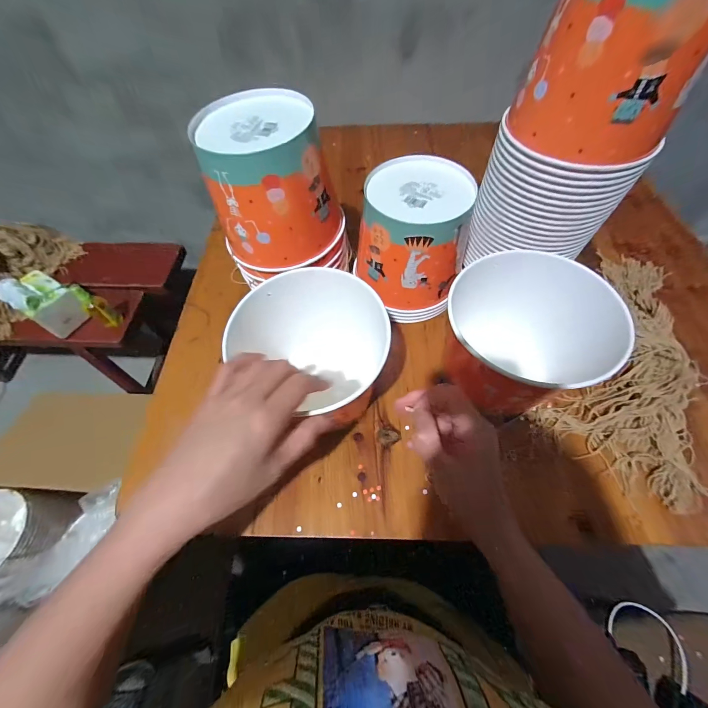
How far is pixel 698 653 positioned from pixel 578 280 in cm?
65.2

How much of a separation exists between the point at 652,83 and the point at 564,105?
0.200ft

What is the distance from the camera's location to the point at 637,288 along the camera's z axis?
45.1cm

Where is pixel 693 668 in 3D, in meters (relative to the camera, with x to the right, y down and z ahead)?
(0.530, 0.491, 0.472)

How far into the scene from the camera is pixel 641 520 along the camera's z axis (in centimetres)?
31.8

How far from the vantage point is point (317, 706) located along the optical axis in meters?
0.18

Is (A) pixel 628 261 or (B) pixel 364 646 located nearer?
(B) pixel 364 646

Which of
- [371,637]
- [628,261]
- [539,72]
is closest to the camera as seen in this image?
[371,637]

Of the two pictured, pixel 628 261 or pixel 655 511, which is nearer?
pixel 655 511

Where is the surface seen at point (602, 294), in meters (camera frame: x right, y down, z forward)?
(0.250, -0.060, 0.303)

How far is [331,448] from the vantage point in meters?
0.37

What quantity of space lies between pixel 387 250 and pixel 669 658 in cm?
75.3

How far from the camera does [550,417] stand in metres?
0.37

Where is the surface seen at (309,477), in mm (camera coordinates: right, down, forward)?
(-53, 146, 358)

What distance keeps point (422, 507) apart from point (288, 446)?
0.641 feet

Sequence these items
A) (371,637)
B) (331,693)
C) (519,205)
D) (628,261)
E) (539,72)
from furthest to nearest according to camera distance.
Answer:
(628,261)
(519,205)
(539,72)
(371,637)
(331,693)

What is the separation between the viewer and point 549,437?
364 mm

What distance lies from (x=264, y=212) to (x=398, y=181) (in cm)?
16.9

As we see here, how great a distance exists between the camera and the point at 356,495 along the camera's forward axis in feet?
1.14

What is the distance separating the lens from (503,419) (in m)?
0.38

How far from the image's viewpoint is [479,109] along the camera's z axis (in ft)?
2.18

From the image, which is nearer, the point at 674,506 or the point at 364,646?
the point at 364,646

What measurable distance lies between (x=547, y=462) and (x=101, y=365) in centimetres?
102.1
